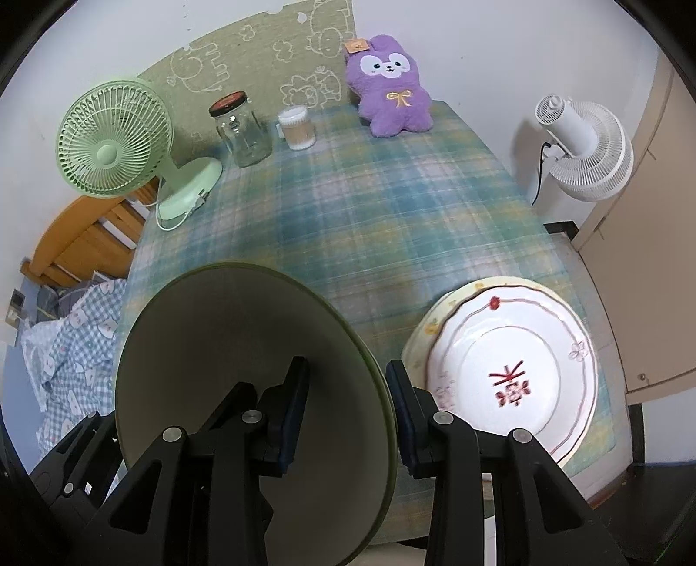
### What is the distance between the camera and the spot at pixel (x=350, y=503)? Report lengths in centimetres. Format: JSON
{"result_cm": 8.0}

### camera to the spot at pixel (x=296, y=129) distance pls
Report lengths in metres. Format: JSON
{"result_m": 0.397}

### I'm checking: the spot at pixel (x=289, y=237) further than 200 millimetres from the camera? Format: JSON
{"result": true}

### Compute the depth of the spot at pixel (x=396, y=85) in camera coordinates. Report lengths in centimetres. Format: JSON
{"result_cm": 34.7}

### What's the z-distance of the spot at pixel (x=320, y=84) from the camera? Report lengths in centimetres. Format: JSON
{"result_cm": 42.7}

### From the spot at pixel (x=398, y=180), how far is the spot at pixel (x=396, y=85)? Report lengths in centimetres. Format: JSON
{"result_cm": 18.8}

